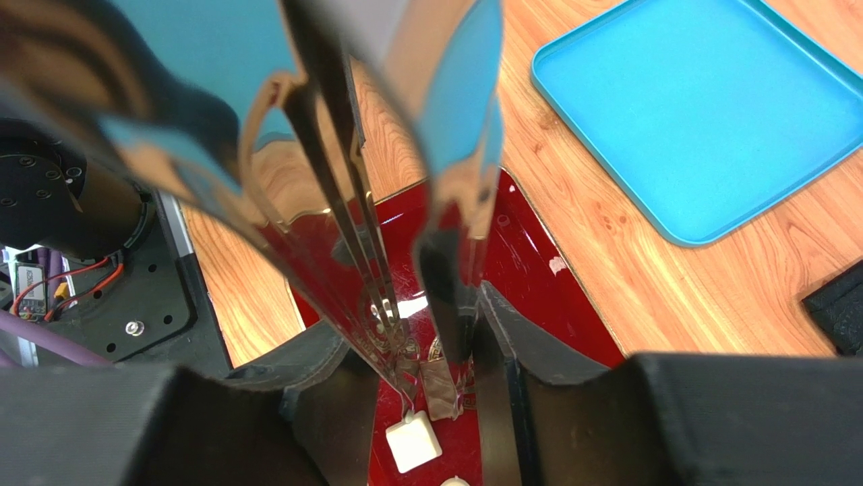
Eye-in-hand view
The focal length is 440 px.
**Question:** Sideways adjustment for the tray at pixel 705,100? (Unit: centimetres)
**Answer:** right: 20.7

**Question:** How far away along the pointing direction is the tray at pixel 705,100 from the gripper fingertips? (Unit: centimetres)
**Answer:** 20.1

